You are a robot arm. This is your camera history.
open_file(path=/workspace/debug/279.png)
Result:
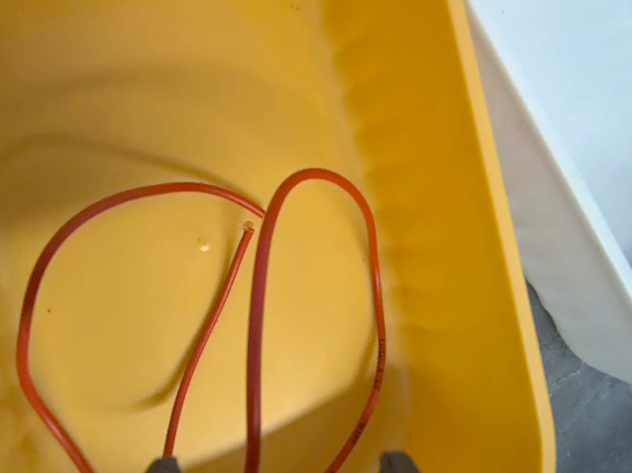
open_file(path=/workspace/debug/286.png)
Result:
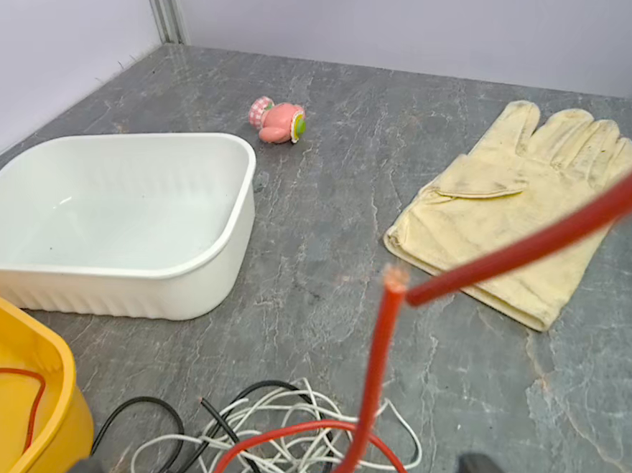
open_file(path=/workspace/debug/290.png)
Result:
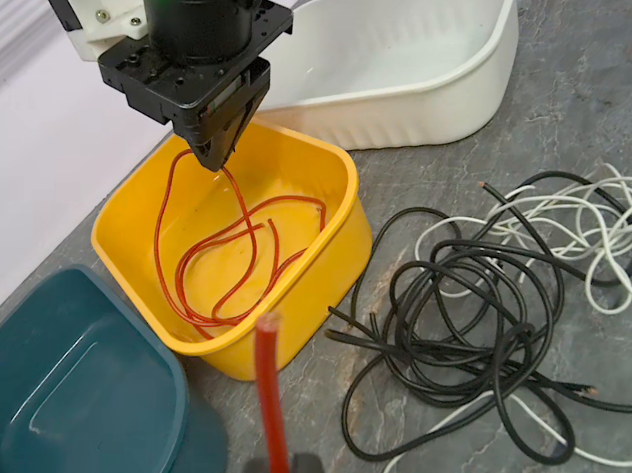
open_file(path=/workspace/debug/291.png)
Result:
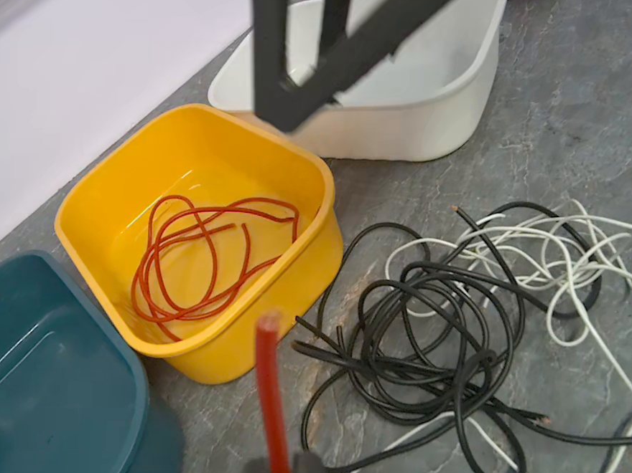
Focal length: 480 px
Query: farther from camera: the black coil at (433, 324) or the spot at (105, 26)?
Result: the spot at (105, 26)
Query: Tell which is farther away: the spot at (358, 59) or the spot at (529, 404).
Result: the spot at (529, 404)
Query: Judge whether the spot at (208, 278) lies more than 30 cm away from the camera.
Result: yep
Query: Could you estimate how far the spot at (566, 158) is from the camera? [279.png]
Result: 16.0 cm
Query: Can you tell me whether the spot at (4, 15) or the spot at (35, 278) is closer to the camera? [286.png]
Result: the spot at (35, 278)
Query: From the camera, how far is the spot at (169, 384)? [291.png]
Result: 33.4 cm
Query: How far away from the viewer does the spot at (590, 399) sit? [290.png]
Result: 23.0 cm
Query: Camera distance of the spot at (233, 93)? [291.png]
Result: 46.4 cm
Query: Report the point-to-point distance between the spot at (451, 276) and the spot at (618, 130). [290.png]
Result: 14.4 cm
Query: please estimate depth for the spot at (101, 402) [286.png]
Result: 32.9 cm
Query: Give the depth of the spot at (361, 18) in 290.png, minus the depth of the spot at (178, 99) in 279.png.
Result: 31.2 cm
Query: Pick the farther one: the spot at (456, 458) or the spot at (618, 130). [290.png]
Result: the spot at (618, 130)
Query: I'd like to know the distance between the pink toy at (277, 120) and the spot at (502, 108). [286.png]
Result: 24.1 cm
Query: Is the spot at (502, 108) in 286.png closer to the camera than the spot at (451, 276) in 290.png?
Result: nope
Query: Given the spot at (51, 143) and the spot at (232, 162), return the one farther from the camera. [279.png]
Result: the spot at (232, 162)
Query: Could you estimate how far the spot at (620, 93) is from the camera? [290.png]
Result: 34.1 cm
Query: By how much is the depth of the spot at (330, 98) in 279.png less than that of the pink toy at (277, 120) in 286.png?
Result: 31.2 cm
